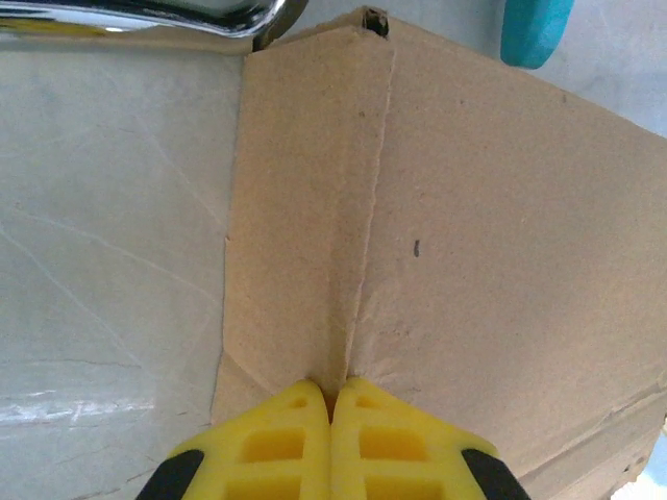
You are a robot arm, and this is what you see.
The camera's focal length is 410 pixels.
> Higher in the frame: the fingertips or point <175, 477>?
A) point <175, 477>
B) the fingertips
B) the fingertips
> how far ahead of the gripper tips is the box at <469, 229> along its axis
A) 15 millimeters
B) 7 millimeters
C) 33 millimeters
C) 33 millimeters
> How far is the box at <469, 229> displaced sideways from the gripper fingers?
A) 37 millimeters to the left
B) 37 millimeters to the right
B) 37 millimeters to the right
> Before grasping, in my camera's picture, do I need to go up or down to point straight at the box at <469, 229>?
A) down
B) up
B) up
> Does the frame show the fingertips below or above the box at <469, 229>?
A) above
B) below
B) below
